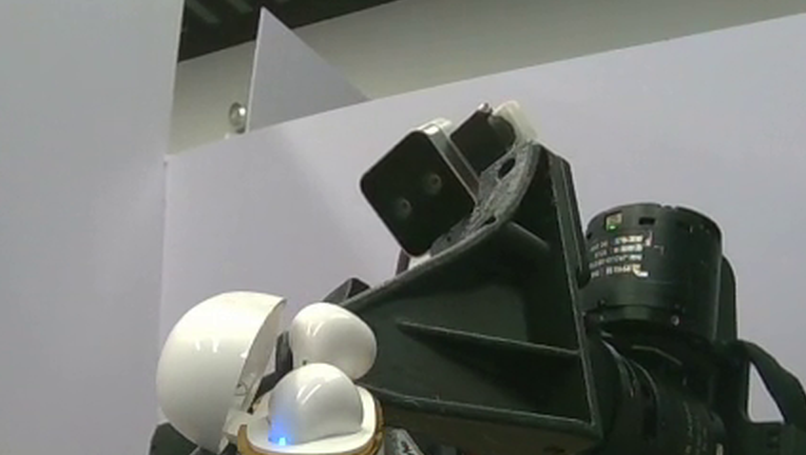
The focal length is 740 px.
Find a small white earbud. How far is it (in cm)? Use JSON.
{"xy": [316, 404], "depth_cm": 10.9}
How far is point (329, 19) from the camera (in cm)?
272.0
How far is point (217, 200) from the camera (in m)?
1.036
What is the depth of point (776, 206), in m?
0.718
